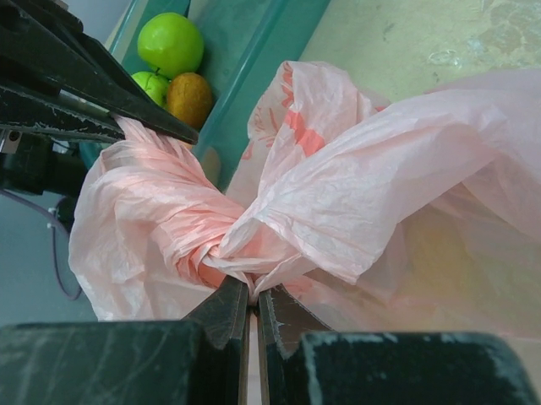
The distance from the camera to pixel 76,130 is 14.3cm.
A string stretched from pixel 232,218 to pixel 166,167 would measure 3.9cm.
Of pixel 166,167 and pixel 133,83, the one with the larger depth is pixel 133,83.
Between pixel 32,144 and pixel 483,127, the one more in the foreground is pixel 483,127.
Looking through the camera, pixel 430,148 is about 12.3cm away.
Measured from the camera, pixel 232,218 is 13.0cm away.
